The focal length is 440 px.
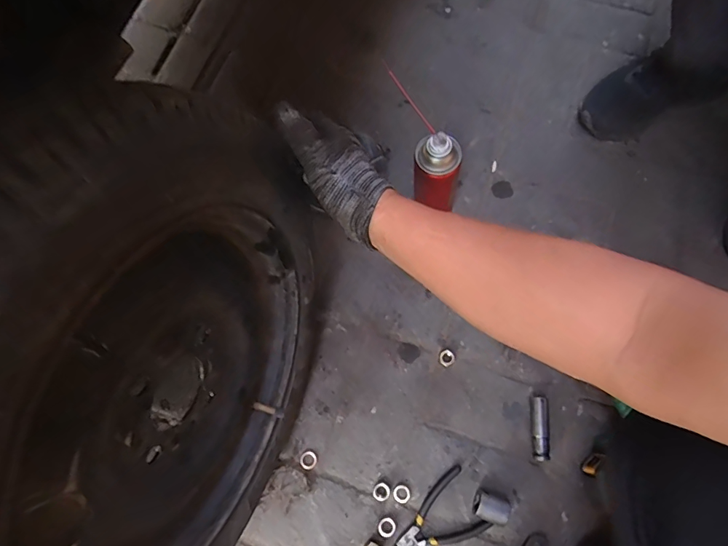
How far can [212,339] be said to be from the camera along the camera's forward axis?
16.05 inches

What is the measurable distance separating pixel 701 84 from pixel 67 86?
0.771 metres

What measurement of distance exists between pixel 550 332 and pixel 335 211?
19.4cm

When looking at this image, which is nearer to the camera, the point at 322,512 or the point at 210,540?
the point at 210,540

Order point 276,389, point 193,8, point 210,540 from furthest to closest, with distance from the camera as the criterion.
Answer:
point 193,8 > point 276,389 > point 210,540

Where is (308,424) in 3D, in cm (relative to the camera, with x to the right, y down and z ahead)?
(-7.3, 20.1, 58.8)

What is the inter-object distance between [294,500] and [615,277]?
0.468 metres

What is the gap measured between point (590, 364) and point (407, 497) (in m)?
0.358

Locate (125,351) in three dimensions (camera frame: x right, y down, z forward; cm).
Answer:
(-16.2, 5.4, 30.9)

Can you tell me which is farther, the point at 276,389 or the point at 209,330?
the point at 276,389

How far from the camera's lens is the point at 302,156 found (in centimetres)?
36.1

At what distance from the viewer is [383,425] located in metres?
0.587

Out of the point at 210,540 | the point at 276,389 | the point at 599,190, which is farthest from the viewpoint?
the point at 599,190

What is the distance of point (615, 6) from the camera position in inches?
30.31

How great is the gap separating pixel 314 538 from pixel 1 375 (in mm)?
462

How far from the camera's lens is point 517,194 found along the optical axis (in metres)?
0.673

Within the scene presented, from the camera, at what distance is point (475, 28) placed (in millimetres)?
749

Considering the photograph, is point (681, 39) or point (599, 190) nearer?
point (681, 39)

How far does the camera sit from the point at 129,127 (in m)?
0.243

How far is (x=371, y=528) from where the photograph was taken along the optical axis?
54.9 cm

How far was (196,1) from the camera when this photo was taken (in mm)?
812

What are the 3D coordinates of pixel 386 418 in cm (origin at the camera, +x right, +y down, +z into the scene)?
(3.2, 19.6, 59.0)

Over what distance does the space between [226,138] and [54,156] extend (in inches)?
4.79
